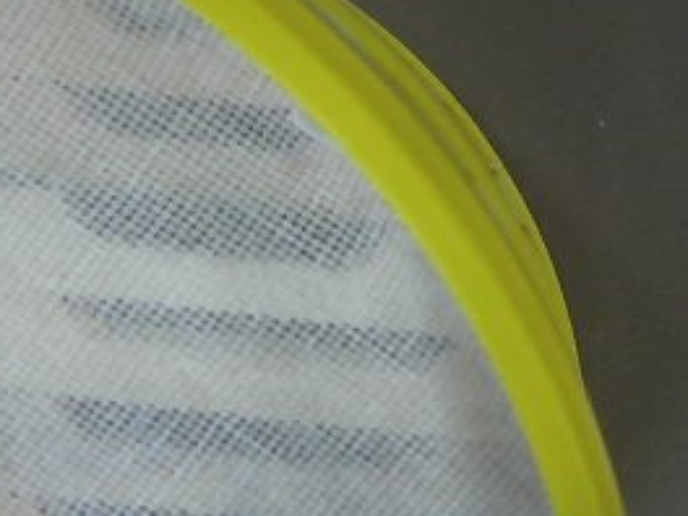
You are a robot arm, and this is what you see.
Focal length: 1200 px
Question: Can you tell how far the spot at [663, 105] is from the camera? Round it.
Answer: About 25 cm from the camera.

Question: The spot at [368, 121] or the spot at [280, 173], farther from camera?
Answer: That would be the spot at [280, 173].

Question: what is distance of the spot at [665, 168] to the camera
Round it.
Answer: That's 25 cm.

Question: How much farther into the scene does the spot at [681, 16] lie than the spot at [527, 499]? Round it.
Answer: 9 cm more distance.

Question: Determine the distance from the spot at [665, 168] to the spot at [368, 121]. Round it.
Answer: Approximately 15 cm.

